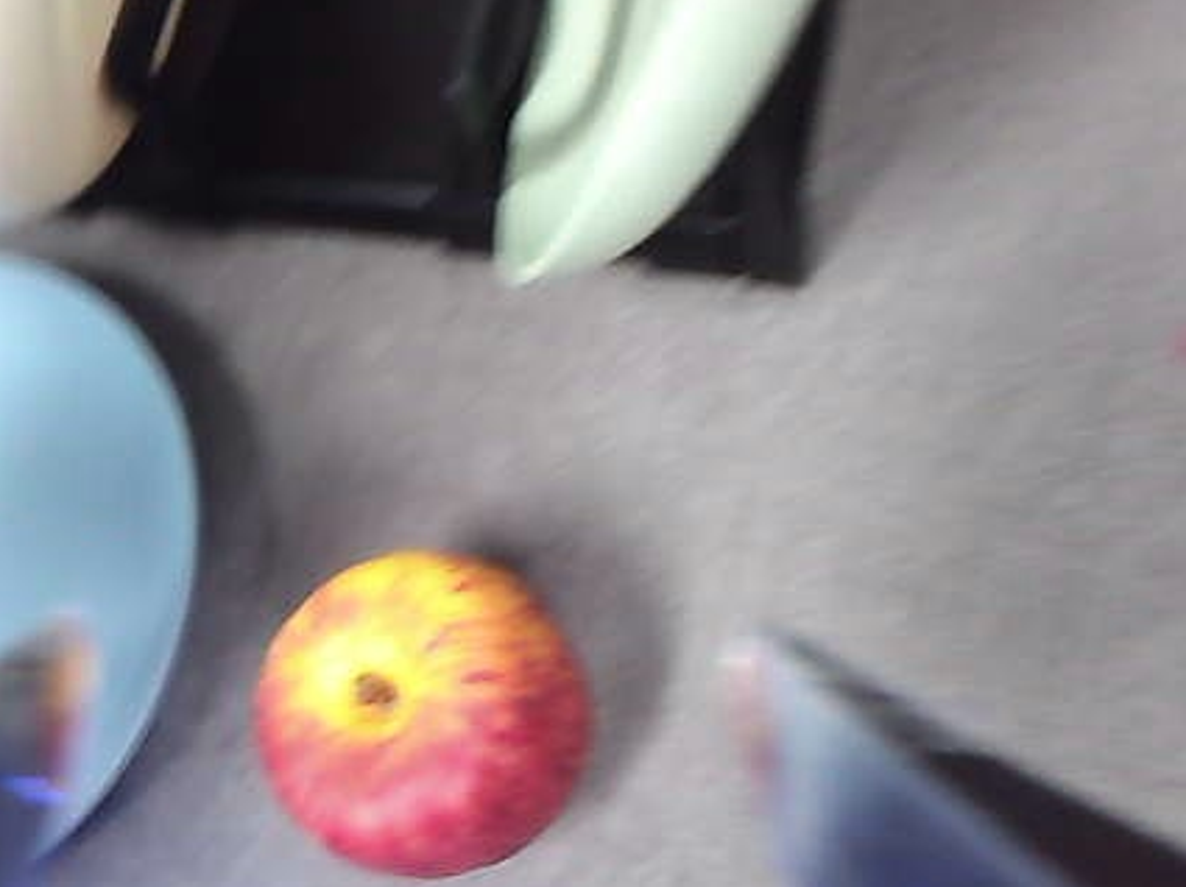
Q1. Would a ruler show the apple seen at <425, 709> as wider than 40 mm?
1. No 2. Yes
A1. 2. Yes

